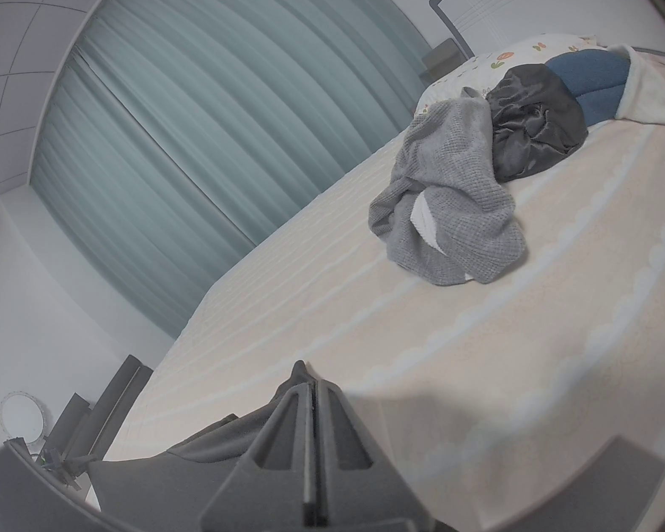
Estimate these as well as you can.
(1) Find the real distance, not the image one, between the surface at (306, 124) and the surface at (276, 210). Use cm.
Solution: Approximately 57.7 centimetres
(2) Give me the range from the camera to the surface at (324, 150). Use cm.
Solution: Approximately 124.1 centimetres
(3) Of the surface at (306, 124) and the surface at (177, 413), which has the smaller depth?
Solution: The surface at (177, 413)
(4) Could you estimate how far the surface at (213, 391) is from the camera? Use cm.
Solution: Approximately 31.9 centimetres
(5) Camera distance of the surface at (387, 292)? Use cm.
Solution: Approximately 24.1 centimetres
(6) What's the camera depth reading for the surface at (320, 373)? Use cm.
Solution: Approximately 20.7 centimetres
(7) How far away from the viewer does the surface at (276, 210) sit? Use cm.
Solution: Approximately 140.1 centimetres
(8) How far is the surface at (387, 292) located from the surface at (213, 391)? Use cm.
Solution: Approximately 34.0 centimetres
